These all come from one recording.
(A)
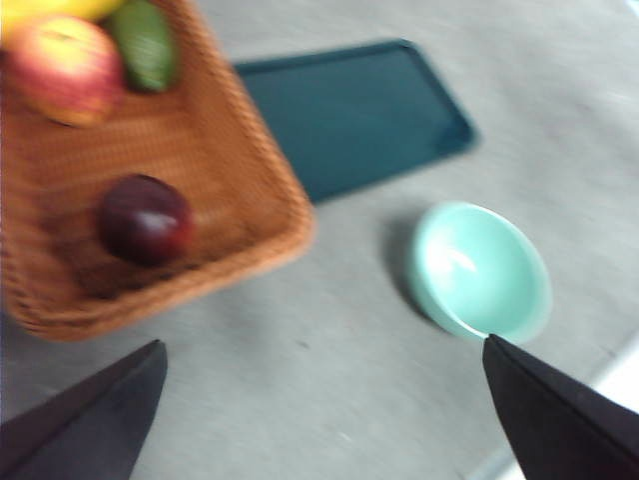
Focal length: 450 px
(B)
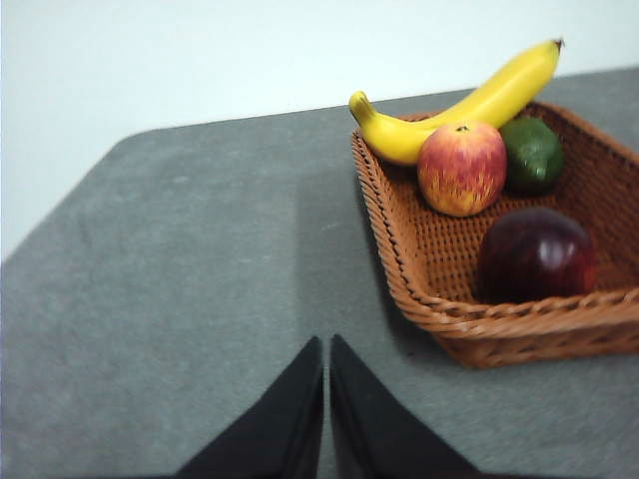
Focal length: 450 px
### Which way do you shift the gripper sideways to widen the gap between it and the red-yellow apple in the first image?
right

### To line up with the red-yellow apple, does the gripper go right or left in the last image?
right

